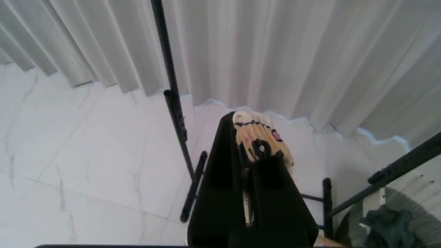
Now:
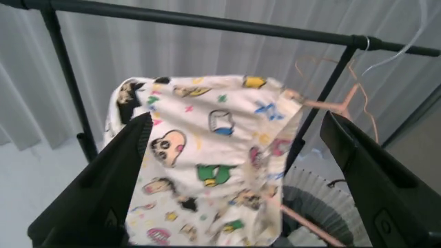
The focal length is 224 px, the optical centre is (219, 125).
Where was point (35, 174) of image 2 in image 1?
[132, 116]
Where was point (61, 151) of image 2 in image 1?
[153, 98]
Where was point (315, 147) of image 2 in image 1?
hidden
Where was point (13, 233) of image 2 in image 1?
[115, 162]
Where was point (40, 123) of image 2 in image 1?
[138, 71]
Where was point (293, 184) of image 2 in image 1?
[399, 189]
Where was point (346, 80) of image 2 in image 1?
out of view
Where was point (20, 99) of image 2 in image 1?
[124, 47]
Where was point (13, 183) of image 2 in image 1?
[117, 120]
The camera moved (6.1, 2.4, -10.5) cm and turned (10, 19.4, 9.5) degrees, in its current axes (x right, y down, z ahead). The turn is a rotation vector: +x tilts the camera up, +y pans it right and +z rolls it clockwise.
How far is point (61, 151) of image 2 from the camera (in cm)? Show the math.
Match in image 1: (153, 98)
Lens distortion: small
Without the rotation = (153, 98) rotated by (-10, -19.4, -9.5) degrees = (57, 157)
Shift in y = 157 − 151 = 6 px, too small to triangulate
Estimated depth ≈ 145.4 cm
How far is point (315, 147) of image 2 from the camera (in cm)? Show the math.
Match in image 1: hidden, so can't triangulate
Estimated depth ≈ 176.7 cm
